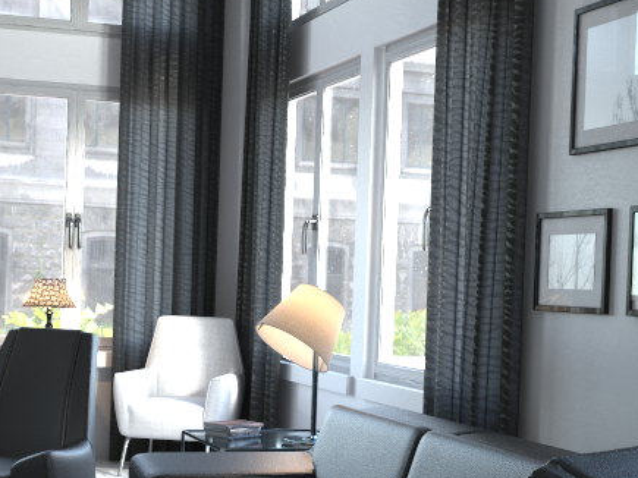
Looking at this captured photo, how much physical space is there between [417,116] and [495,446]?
2.47 meters

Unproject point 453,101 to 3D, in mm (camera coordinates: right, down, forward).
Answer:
(490, -498, 4821)

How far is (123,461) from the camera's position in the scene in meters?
6.57

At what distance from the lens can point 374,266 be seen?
5.85 m

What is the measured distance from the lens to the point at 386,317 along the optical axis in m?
5.75

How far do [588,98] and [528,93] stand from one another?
0.33 m

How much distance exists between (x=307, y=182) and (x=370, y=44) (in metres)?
1.09

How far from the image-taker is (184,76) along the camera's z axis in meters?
7.28

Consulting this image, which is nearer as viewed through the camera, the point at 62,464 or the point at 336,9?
the point at 62,464

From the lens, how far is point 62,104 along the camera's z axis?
718 cm

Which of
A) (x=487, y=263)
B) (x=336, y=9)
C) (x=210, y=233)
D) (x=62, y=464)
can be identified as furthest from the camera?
(x=210, y=233)

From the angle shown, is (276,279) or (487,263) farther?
(276,279)

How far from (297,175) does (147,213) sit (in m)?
0.89

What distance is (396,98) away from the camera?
576 centimetres

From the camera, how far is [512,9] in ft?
15.0

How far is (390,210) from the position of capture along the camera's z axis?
18.9 ft

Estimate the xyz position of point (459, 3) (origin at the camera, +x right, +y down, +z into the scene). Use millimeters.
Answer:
(509, -854, 4829)

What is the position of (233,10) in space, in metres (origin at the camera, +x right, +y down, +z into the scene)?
(-0.49, -1.30, 7.52)

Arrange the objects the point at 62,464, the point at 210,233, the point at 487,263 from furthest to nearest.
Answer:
the point at 210,233
the point at 487,263
the point at 62,464

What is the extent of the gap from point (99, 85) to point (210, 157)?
29.0 inches

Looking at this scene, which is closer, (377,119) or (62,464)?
(62,464)

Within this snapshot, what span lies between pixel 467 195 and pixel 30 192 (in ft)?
10.5

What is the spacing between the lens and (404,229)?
5.62 metres
